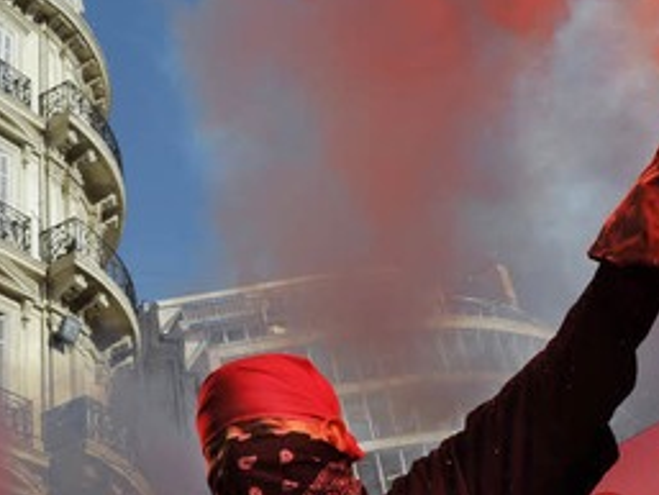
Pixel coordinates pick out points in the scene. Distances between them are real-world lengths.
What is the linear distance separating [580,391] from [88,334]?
1876 centimetres

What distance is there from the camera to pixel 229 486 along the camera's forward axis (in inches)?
105

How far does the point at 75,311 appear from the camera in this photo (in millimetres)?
20163

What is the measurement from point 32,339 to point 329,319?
940 cm

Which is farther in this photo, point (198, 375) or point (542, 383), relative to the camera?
point (198, 375)

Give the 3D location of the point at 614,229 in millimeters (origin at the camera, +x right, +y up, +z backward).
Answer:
(514, 33, -2131)

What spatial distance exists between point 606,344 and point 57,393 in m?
17.4

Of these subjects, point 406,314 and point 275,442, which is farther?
point 406,314

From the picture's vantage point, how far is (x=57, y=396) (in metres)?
18.8

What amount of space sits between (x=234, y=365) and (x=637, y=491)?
3.50 m

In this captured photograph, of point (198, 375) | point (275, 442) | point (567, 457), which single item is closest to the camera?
point (567, 457)

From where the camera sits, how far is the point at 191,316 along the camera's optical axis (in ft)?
96.7

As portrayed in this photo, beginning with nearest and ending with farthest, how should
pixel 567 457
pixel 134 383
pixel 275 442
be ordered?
pixel 567 457, pixel 275 442, pixel 134 383

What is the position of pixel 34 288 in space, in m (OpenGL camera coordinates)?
(-4.56, -0.66, -19.45)

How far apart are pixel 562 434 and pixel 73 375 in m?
17.8

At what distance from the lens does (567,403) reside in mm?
2163

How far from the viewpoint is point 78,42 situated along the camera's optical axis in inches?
947

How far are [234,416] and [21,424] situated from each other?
15.4 metres

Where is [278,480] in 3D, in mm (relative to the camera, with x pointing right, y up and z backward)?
(-110, -509, -2631)

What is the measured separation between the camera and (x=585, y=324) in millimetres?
2147

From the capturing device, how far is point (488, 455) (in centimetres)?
232

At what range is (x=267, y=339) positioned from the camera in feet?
41.4
